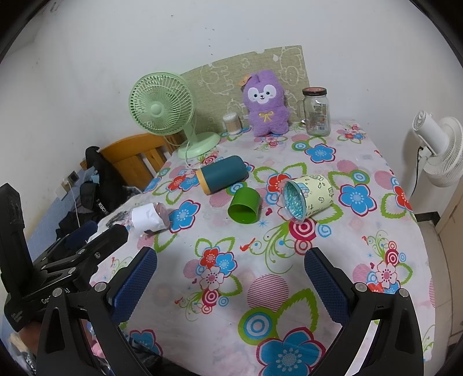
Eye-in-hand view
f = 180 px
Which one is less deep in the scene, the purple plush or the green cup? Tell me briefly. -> The green cup, it seems.
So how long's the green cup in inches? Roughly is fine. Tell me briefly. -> Roughly 3 inches at its longest.
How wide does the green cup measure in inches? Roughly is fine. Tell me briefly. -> roughly 2 inches
